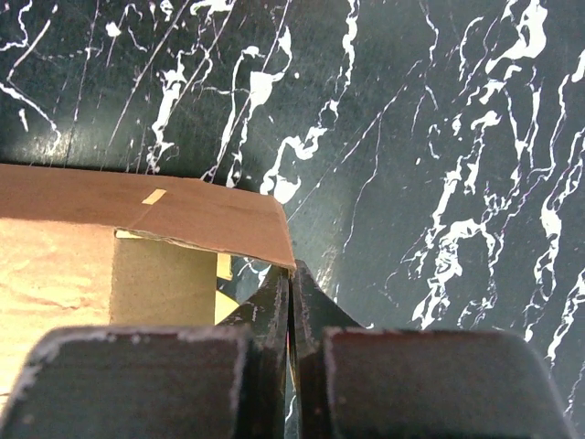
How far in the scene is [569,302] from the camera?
0.304 metres

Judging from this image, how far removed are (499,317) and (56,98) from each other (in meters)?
0.339

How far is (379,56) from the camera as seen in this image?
0.714ft

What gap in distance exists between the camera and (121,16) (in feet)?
0.596

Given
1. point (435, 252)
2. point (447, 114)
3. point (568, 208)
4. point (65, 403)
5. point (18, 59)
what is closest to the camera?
point (65, 403)

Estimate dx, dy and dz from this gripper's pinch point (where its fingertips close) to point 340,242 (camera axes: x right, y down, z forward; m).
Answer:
(0.031, -0.006, 0.091)

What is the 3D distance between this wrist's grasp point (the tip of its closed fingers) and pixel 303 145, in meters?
0.097

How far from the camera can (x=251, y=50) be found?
0.200 m

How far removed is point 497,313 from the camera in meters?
0.287

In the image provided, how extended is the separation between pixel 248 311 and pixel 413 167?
185 millimetres

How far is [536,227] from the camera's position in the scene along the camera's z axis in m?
0.276

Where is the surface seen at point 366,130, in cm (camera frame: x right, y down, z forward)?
(4.4, -5.9, 22.6)

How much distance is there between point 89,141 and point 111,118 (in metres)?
0.017

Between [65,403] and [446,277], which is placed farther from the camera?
[446,277]

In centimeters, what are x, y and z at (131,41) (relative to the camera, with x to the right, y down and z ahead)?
(-8.6, -9.5, 18.5)

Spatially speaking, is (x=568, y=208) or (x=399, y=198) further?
(x=568, y=208)

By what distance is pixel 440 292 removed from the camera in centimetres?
26.9

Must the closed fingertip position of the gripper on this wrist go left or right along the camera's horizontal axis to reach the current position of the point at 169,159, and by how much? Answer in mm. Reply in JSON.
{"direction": "left", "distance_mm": 70}

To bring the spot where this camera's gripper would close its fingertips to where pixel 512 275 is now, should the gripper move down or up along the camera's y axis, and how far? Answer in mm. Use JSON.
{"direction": "down", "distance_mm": 22}

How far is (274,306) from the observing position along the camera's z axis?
0.306 ft

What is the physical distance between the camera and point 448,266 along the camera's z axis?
0.869 feet

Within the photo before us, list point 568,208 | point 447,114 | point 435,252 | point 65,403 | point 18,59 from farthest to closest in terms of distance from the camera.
1. point 568,208
2. point 435,252
3. point 447,114
4. point 18,59
5. point 65,403

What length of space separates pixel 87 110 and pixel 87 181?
0.150 ft

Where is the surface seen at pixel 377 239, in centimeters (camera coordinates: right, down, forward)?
(5.5, 1.1, 24.6)

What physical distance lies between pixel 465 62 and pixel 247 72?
14.3 cm

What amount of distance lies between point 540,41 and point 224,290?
270mm

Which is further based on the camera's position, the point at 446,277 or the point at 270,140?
the point at 446,277
